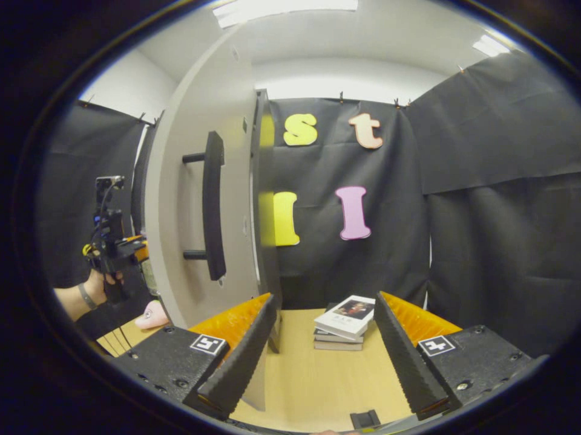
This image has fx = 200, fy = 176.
Of the surface at (305, 209) and the surface at (166, 260), the one with the larger depth is the surface at (305, 209).
The surface at (448, 183) appears at a camera distance of 66 cm.
Between the surface at (375, 102) and the surface at (265, 278), the greater distance from the camera belongs to the surface at (375, 102).
